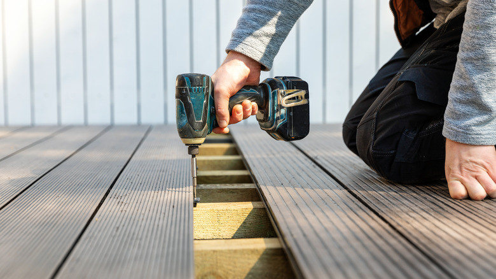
Taking its longest dimension, the drill bit seen at (194, 171) measures about 0.3 feet.
